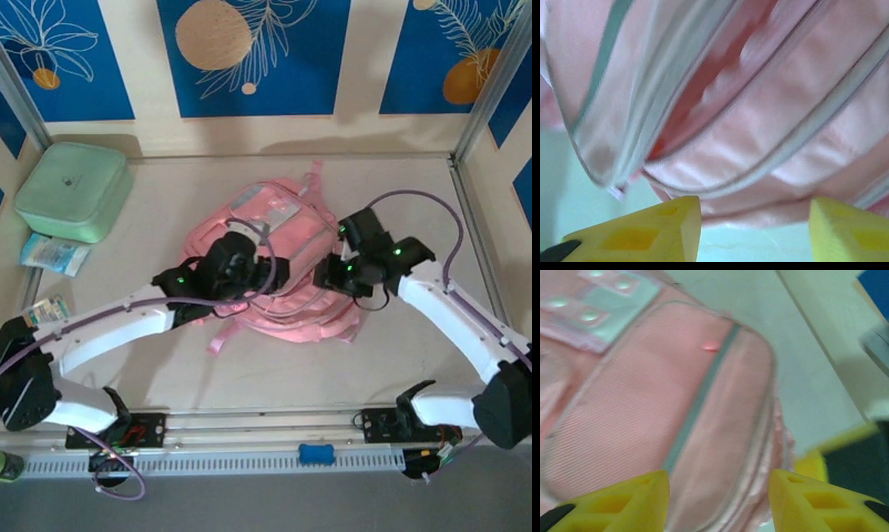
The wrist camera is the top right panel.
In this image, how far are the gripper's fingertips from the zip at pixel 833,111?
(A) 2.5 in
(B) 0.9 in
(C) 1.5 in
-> A
